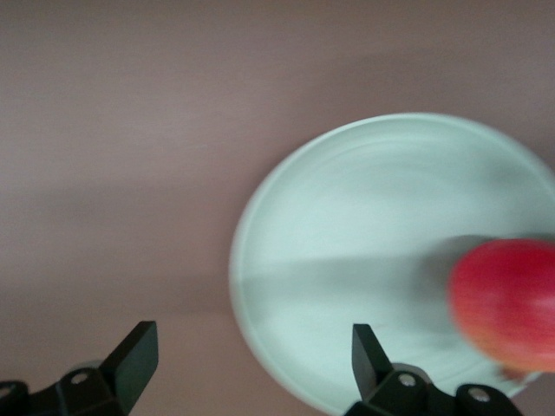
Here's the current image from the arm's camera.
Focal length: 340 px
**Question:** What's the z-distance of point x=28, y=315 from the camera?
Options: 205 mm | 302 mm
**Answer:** 302 mm

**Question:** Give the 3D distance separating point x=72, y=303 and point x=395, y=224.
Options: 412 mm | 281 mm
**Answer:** 281 mm

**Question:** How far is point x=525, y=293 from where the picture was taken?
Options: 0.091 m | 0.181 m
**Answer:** 0.181 m

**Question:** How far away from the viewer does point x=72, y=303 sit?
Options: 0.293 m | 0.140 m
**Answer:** 0.293 m

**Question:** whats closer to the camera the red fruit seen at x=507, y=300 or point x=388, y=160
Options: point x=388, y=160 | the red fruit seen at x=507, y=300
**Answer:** the red fruit seen at x=507, y=300

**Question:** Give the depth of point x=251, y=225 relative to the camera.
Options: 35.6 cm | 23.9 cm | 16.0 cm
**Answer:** 23.9 cm

